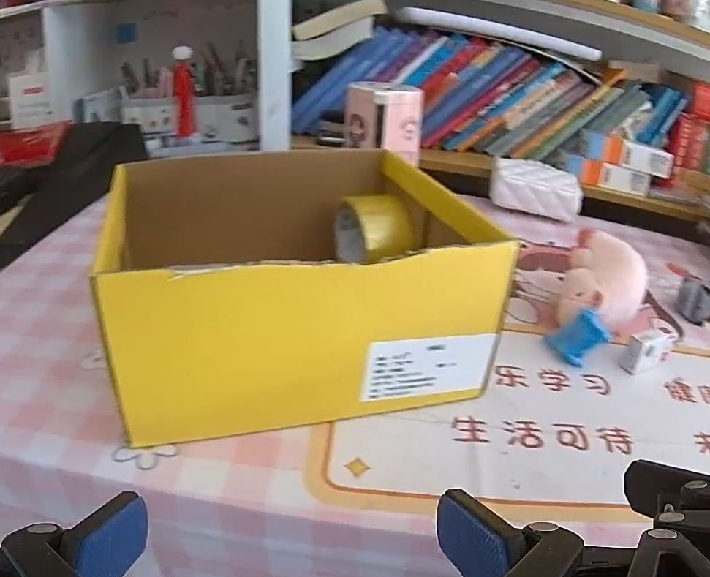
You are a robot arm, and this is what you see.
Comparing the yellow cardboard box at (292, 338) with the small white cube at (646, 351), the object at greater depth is the small white cube.
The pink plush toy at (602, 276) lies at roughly 43.5 centimeters from the camera.
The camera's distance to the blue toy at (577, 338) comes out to 40.7 centimeters.
